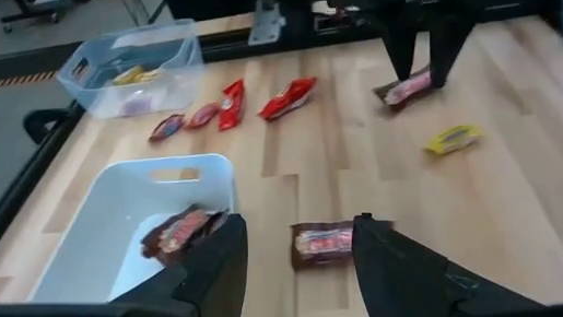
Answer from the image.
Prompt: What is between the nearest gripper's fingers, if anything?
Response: A brown and pink wrapped bar.

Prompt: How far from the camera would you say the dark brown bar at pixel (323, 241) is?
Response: Approximately 30.8 cm.

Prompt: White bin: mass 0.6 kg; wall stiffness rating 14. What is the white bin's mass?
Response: The white bin's mass is 0.6 kg.

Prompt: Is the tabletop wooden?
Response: Yes, it looks wooden.

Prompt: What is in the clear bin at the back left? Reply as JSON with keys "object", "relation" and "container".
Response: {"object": "yellow wrapped item", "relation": "in", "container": "clear bin"}

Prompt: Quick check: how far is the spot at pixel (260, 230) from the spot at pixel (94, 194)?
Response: Approximately 16.3 cm.

